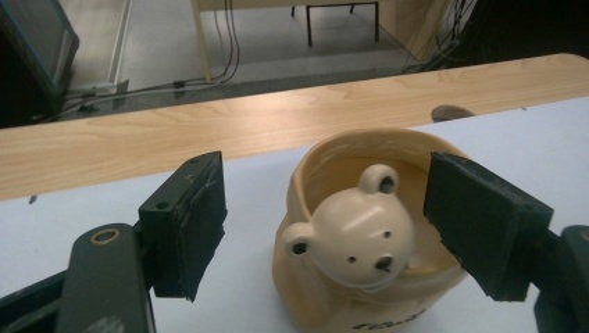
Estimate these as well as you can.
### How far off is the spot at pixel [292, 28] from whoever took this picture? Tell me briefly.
Maybe 187 cm.

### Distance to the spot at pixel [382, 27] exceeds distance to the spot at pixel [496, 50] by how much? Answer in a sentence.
The spot at pixel [382, 27] is farther by 79 cm.

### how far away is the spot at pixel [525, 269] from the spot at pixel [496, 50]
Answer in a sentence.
The distance is about 133 cm.

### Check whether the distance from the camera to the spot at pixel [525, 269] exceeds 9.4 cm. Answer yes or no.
no

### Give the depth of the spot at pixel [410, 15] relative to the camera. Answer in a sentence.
I'd say 158 cm.

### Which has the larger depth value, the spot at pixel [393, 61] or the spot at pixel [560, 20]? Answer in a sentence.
My answer is the spot at pixel [393, 61].

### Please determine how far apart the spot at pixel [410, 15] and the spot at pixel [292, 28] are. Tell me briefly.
About 69 cm apart.

